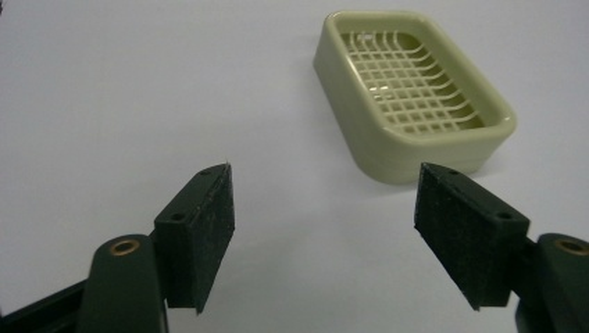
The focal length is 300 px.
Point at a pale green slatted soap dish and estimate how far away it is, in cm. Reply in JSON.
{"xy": [422, 111], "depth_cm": 17.9}
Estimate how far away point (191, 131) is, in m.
0.171
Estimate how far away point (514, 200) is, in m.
0.169
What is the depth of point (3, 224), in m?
0.130
